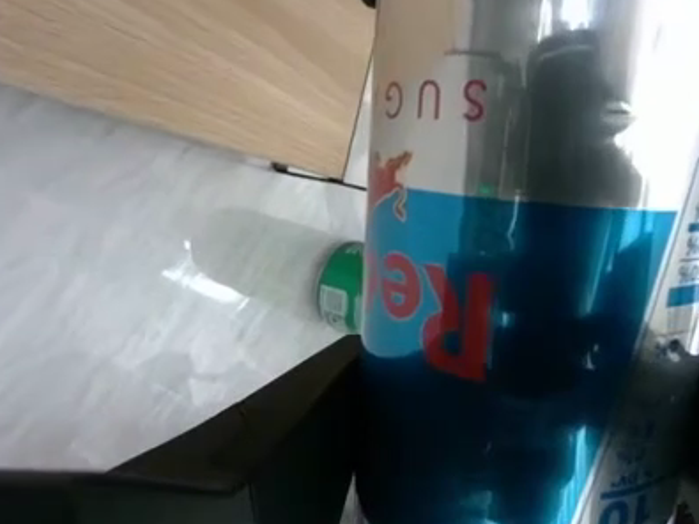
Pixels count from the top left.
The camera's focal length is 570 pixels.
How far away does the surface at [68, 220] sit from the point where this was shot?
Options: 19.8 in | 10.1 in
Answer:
10.1 in
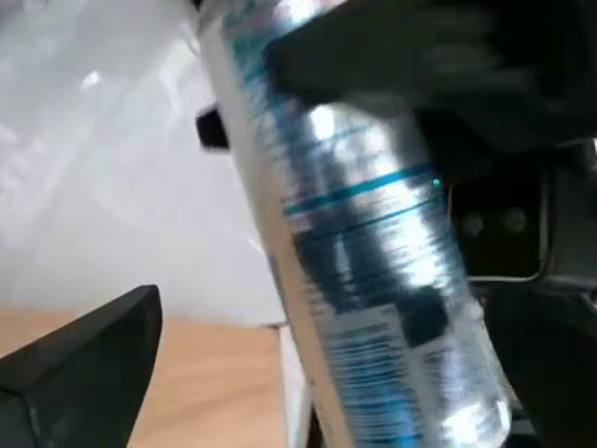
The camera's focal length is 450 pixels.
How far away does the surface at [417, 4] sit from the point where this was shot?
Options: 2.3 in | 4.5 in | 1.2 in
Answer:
4.5 in
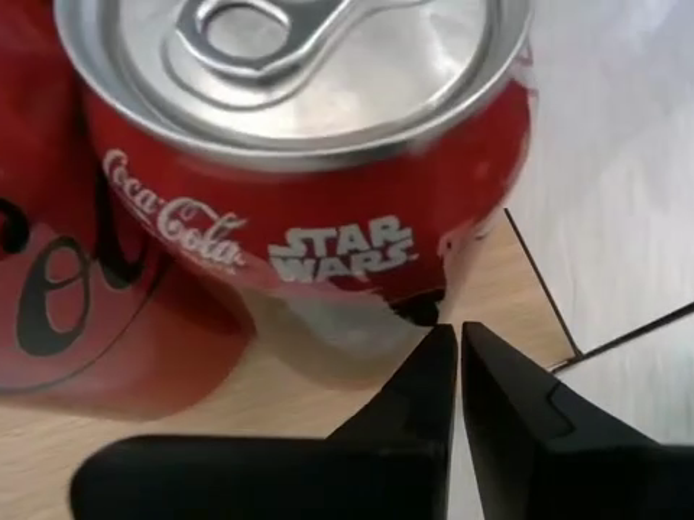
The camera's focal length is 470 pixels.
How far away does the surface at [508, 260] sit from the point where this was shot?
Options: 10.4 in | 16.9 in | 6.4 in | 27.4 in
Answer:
6.4 in
